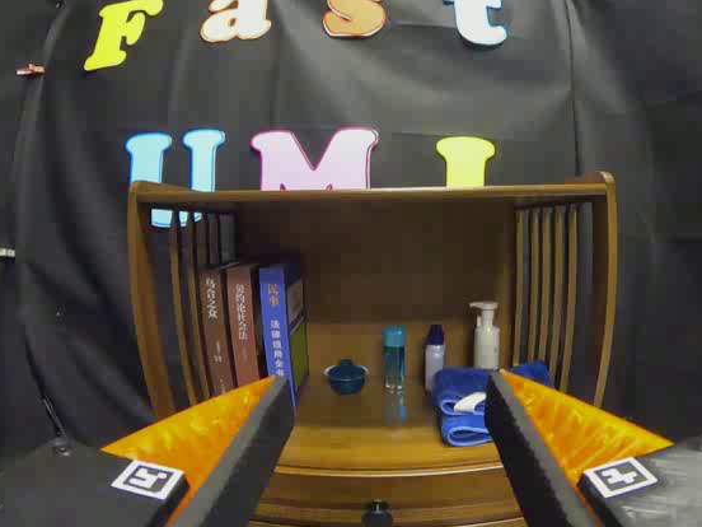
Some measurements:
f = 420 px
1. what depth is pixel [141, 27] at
103.5 centimetres
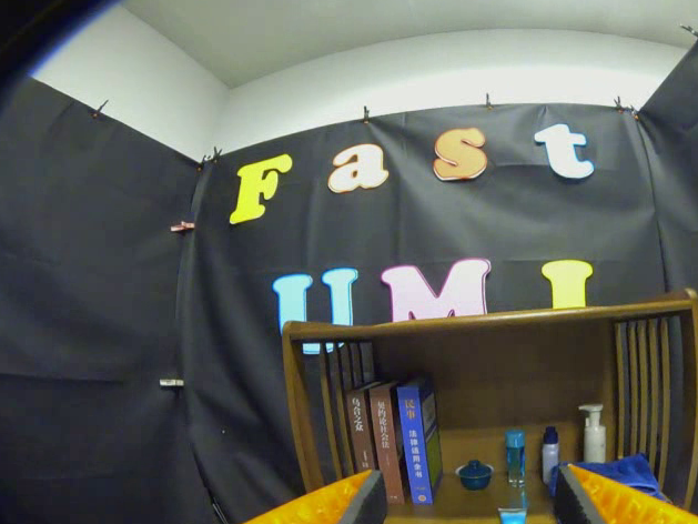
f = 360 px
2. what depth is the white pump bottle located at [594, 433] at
47.9 centimetres
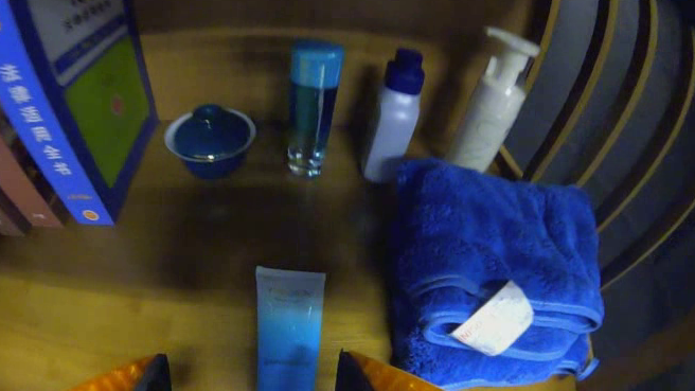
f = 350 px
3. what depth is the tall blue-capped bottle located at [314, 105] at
24.9 centimetres
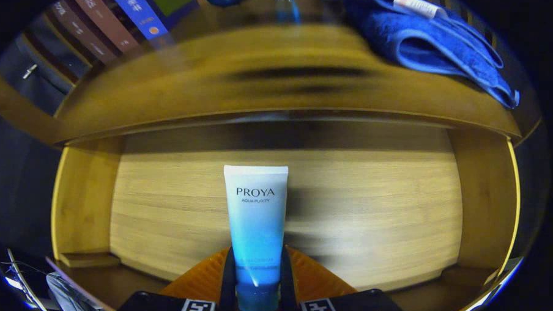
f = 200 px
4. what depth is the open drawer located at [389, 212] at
16.4 centimetres
